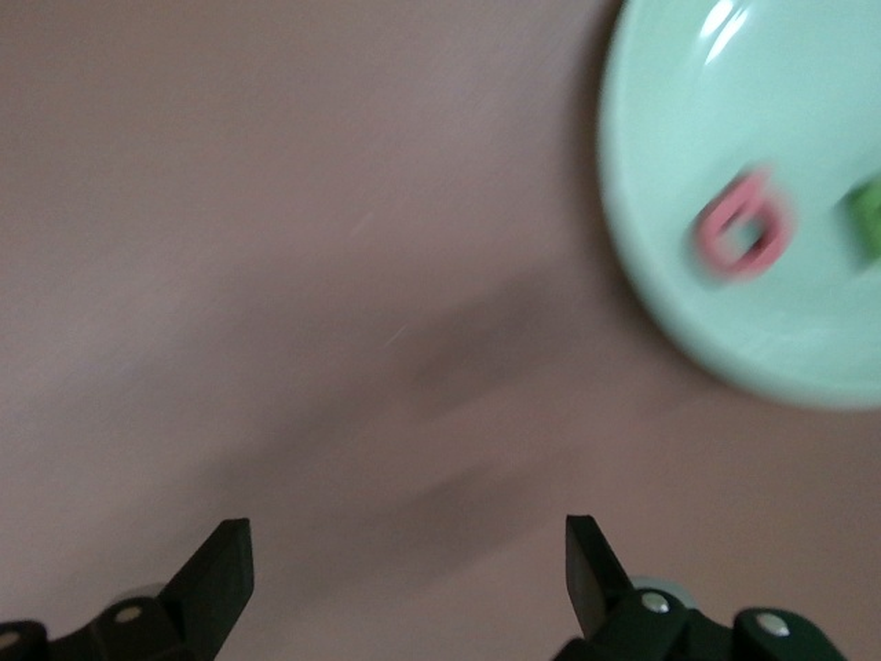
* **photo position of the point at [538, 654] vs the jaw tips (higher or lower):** lower
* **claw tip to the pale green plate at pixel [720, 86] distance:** 18.5 centimeters
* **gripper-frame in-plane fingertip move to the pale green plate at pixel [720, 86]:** 11.0 centimeters to the right, then 14.4 centimeters up
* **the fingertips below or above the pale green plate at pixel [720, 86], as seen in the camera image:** below
